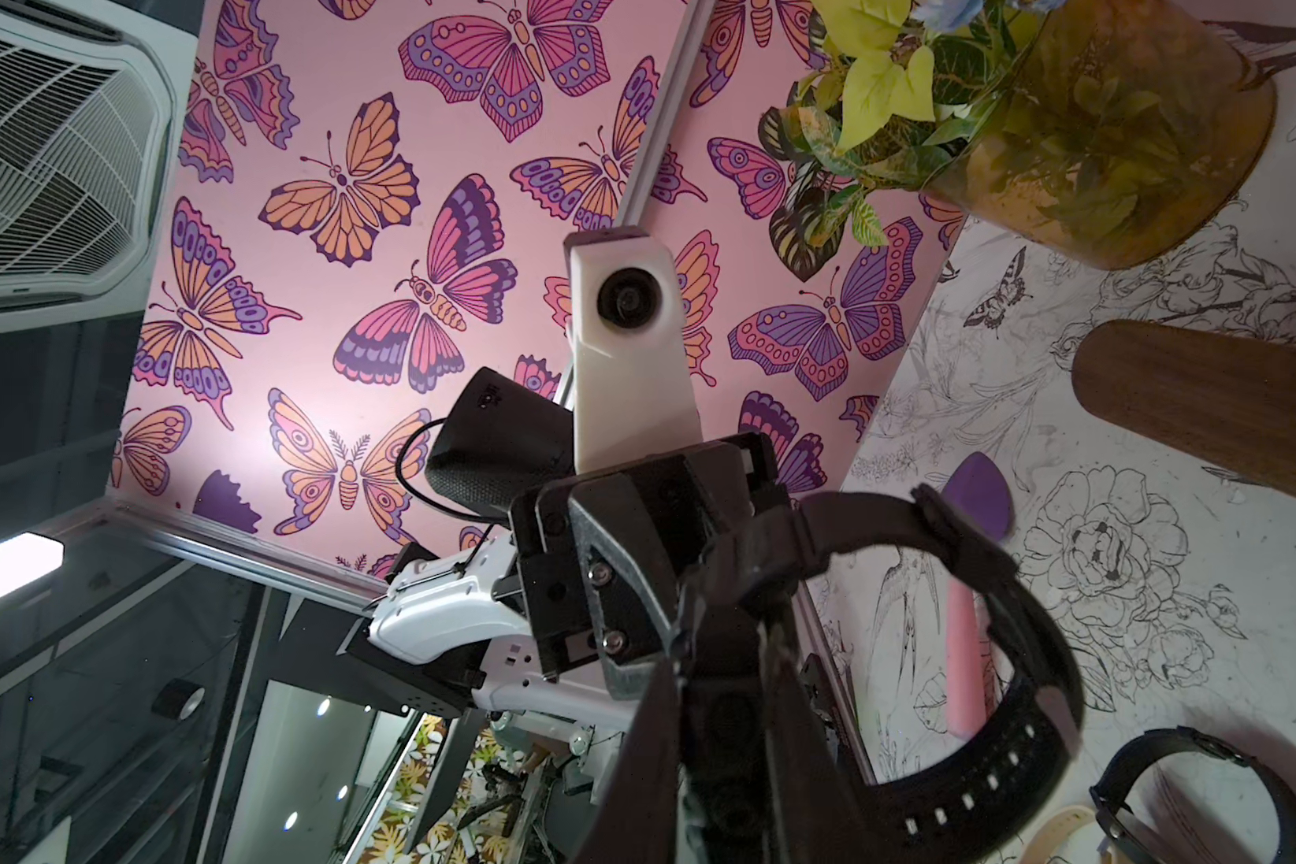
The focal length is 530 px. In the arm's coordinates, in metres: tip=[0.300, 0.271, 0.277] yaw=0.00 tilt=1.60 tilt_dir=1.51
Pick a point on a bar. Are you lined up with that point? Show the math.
Bar: at (1286, 450)
Where the gripper would land if lowered vertically: (938, 765)
Gap right in the picture ≈ 0.074 m
Gap up in the picture ≈ 0.100 m
Picture right, in the arm's axes = (cos(yaw), sin(yaw)) = (cos(0.00), sin(0.00)) = (1.000, 0.000)
Picture up, in the arm's axes = (-sin(yaw), cos(yaw)) = (0.000, 1.000)
Move = gap right × picture right + gap up × picture up = 0.074 × (1.000, 0.000) + 0.100 × (0.000, 1.000) = (0.074, 0.100) m
Goal = tip + move = (0.300, 0.271) + (0.074, 0.100) = (0.374, 0.371) m
Length of the move = √(0.074² + 0.100²) = 0.124 m
Lined up (within 0.02 m)? 0.124 ≥ 0.02, so no
